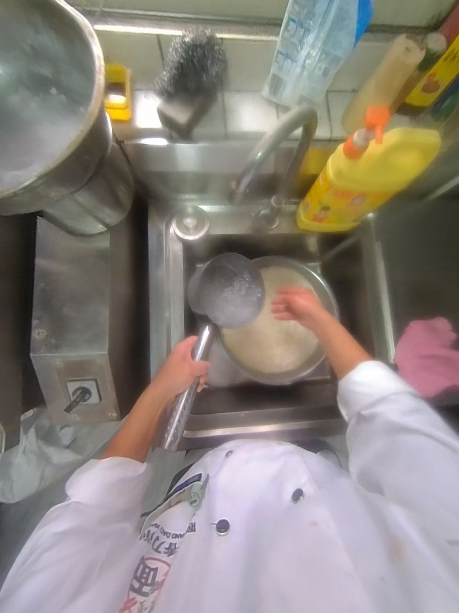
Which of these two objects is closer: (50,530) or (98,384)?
(50,530)

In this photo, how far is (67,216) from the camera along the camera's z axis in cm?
29.8

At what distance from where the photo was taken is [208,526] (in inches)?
8.22

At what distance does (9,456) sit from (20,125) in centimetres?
80.5

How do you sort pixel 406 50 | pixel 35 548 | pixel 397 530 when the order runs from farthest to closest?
pixel 406 50 > pixel 35 548 > pixel 397 530

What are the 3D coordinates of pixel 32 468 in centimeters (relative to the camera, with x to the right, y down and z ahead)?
(-57.3, 47.0, 60.4)

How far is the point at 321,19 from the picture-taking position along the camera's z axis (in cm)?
30.5

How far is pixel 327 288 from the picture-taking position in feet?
1.906

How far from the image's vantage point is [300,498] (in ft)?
0.668

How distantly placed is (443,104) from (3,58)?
65.6 cm

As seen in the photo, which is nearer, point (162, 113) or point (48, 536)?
point (48, 536)

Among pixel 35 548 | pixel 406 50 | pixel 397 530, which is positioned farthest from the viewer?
pixel 406 50

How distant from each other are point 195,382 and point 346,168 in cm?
43.2

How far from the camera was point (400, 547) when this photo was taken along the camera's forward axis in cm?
15.9

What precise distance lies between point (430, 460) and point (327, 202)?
40.8cm

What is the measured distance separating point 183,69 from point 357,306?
58.7cm

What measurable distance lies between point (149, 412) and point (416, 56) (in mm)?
630

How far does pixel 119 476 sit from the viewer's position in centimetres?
27.6

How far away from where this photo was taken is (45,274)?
0.338 metres

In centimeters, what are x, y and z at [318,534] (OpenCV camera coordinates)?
(7.1, 18.2, 16.6)

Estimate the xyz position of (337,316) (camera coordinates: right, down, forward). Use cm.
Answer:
(30.1, 2.7, 57.9)

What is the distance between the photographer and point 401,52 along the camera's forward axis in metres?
0.284

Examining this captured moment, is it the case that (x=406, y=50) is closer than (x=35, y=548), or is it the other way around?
(x=35, y=548)
